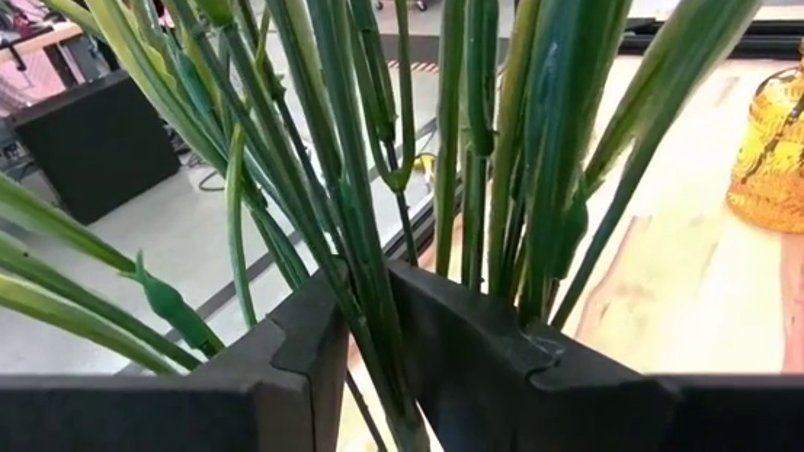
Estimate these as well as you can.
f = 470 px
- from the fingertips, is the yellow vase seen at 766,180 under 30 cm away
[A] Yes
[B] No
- [B]
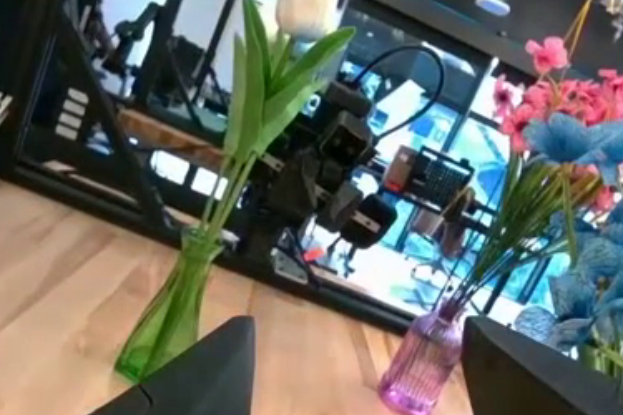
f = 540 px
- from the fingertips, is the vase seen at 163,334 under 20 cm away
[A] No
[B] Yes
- [A]
